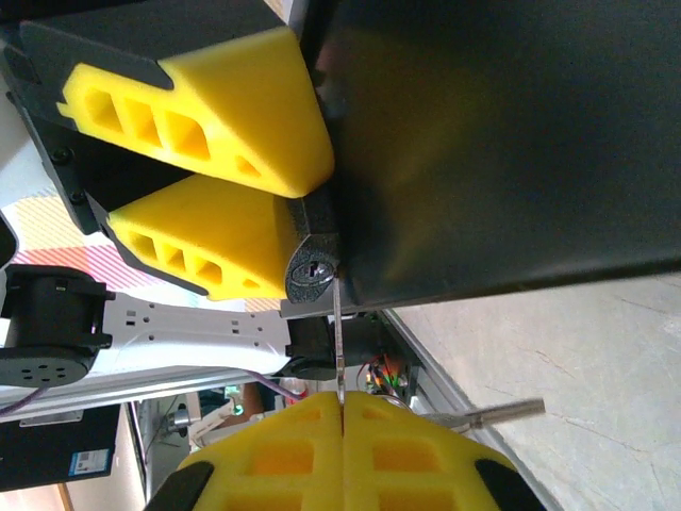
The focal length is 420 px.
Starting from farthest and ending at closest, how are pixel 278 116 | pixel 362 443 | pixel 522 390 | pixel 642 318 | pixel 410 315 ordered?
pixel 410 315 > pixel 522 390 > pixel 642 318 > pixel 278 116 > pixel 362 443

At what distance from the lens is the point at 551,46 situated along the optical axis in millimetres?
39

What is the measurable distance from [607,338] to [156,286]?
71.8 cm

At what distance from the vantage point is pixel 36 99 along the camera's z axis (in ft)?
0.346

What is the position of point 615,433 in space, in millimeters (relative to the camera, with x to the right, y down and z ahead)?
(157, 99, 232)

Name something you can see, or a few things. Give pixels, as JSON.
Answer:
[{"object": "key", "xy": [338, 341]}]

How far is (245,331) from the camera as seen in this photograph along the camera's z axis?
1.483 ft

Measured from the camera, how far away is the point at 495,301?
12.85 inches

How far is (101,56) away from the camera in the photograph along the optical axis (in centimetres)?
8.7

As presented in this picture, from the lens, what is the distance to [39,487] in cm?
80.5

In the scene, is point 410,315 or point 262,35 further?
point 410,315

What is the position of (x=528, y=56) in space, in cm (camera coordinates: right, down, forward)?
(2.0, -2.0, 4.2)

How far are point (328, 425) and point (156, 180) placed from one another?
0.102 meters

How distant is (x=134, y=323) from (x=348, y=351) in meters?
0.250

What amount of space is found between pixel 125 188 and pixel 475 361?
1.033ft

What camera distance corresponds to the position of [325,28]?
3.87 inches

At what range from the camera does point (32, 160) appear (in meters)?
0.138

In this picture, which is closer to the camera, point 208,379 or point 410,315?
point 410,315
